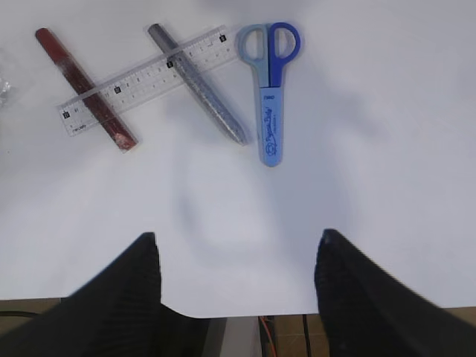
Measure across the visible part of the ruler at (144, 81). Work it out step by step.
Actual size ≈ 16.2 cm
Edges: (63, 122), (231, 38)
Size in pixels = √((231 - 63)² + (122 - 38)²) = 188 px
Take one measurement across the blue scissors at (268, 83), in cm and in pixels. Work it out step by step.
Actual size ≈ 12.3 cm
Edges: (268, 25), (268, 166)
Size in pixels = 166 - 25 = 141 px
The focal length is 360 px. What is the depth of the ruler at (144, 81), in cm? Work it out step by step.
Depth = focal length · actual size / size in pixels = 360 · 16.2 / 188 = 31.0 cm
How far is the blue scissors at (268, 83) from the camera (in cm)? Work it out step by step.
Depth = focal length · actual size / size in pixels = 360 · 12.3 / 141 = 31.4 cm
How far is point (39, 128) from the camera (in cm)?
33.5
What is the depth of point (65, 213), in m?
0.336
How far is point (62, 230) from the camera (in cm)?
33.7
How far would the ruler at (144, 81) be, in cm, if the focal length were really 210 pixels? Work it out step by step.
Depth = focal length · actual size / size in pixels = 210 · 16.2 / 188 = 18.1 cm
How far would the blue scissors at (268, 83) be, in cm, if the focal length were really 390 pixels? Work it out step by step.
Depth = focal length · actual size / size in pixels = 390 · 12.3 / 141 = 34.0 cm
